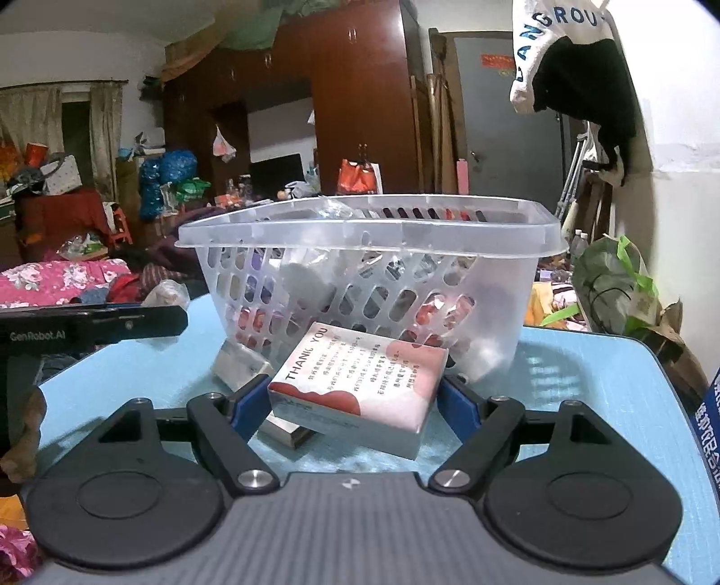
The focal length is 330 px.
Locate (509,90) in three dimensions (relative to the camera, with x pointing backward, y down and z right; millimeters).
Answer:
(-1968, -1582, 1152)

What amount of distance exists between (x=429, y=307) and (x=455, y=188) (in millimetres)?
2547

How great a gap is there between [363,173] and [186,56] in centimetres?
249.8

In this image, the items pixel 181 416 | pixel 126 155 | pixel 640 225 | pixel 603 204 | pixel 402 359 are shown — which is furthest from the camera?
pixel 126 155

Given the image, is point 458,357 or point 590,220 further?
point 590,220

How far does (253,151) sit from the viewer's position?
10.362 ft

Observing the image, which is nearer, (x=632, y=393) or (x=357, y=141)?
(x=632, y=393)

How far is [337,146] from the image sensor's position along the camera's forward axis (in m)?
2.338

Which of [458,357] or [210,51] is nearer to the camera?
[458,357]

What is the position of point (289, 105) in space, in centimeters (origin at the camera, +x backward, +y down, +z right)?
(-280.6, -188.3, -64.9)

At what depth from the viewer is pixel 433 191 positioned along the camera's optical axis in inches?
96.21

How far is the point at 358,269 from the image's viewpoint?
19.5 cm

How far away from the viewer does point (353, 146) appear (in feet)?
7.533

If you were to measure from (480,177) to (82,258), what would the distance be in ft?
10.801

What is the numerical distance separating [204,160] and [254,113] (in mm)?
719

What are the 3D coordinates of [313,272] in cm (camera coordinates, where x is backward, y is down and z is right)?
(-20.9, -1.8, -2.7)

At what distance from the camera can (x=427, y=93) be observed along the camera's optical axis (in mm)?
2260

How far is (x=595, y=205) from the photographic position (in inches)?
46.82

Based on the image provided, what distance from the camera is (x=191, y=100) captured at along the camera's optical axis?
2667 mm

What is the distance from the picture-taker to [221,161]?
2909mm

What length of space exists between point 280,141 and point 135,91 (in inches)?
82.51

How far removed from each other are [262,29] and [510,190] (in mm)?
2510

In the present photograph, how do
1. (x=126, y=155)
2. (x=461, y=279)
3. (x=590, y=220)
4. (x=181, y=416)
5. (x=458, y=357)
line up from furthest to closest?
(x=126, y=155) > (x=590, y=220) > (x=458, y=357) > (x=461, y=279) > (x=181, y=416)
